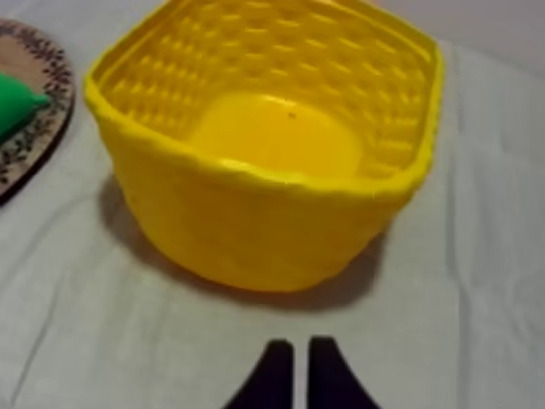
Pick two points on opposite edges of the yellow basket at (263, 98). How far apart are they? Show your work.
Physical size ≈ 15.9 cm
Edges: (106, 145), (432, 145)
Size in pixels = 432 − 106 = 326 px
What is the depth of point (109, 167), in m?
0.337
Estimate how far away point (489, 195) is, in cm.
41.6
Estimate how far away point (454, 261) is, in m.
0.361
